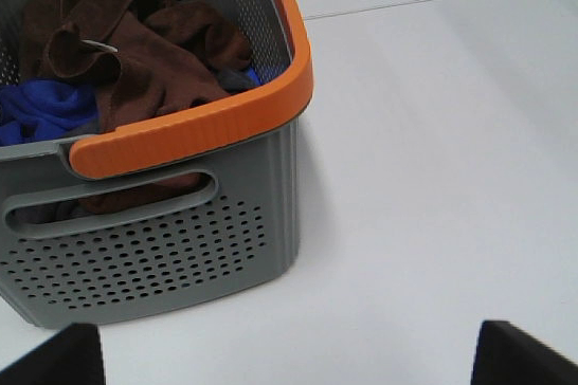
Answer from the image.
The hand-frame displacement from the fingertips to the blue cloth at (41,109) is 0.208 m left, 0.002 m up and 0.362 m forward.
